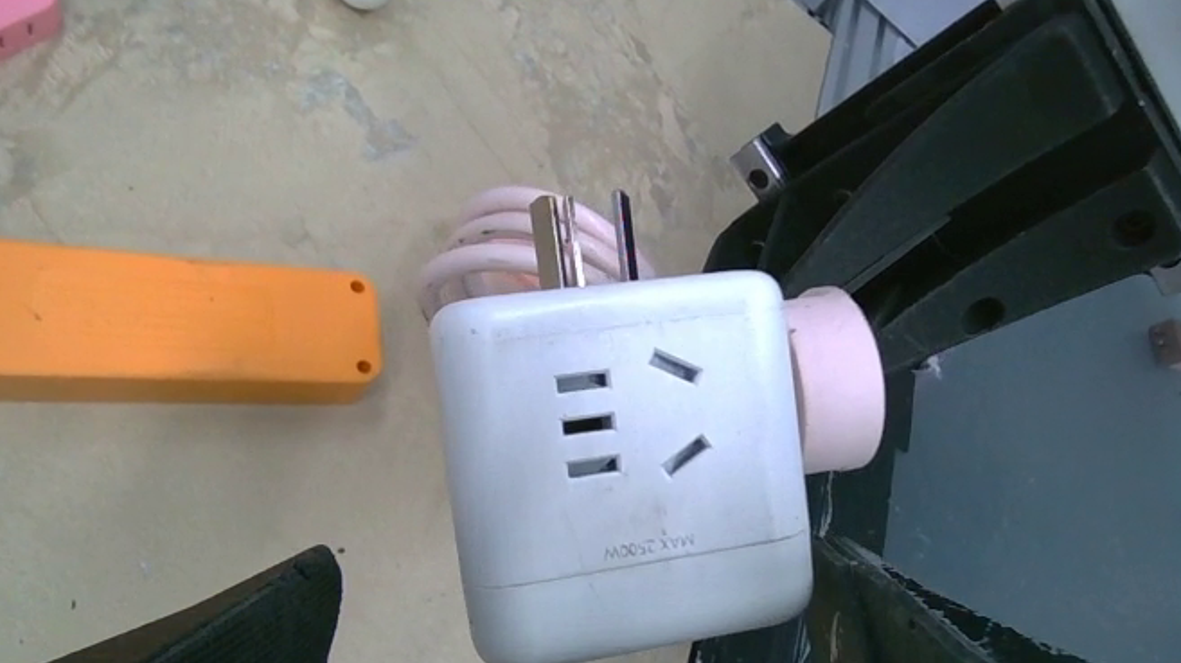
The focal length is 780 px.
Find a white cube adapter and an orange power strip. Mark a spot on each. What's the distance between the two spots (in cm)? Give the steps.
White cube adapter: pixel (619, 383), depth ≈ 11.4 cm
Orange power strip: pixel (4, 320), depth ≈ 25.6 cm
Gap across the image ≈ 20.9 cm
Depth gap = 25.6 - 11.4 = 14.2 cm
Straight-line distance = √(gap across the image² + depth gap²) = √(20.9² + 14.2²) = 25.3 cm
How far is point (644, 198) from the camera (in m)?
0.472
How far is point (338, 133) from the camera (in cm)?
37.7
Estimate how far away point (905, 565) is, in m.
0.481
